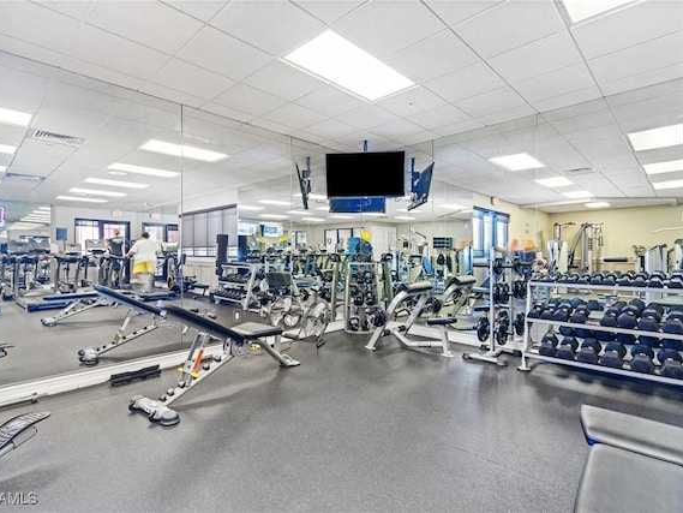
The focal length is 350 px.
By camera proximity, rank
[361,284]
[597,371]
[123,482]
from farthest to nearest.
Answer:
[361,284] → [597,371] → [123,482]

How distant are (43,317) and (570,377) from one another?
291 inches

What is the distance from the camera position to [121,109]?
4.12 meters

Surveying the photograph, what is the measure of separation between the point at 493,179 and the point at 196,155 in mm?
5255

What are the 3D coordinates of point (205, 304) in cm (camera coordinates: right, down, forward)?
(-227, 80, 586)

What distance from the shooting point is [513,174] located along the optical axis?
20.2 ft

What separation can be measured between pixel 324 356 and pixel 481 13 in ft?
12.1

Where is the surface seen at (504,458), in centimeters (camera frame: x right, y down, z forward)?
(100, 124, 218)

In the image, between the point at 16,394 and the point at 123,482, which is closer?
the point at 123,482

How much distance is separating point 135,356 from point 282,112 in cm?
334

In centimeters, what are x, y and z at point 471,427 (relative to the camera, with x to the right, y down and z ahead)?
(94, 124, 257)

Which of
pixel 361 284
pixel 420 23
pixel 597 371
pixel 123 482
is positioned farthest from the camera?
pixel 361 284

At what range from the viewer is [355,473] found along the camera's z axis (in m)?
2.01

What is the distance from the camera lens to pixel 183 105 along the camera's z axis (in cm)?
415

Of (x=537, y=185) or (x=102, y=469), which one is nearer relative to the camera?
(x=102, y=469)

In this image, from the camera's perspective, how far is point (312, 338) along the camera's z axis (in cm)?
519

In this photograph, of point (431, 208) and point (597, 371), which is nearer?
point (597, 371)

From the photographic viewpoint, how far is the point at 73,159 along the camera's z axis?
18.3 feet

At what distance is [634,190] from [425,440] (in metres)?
4.81

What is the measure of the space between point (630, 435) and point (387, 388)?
2282mm

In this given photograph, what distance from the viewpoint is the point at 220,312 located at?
606 cm

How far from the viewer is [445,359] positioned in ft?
13.9

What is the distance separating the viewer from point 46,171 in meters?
5.69
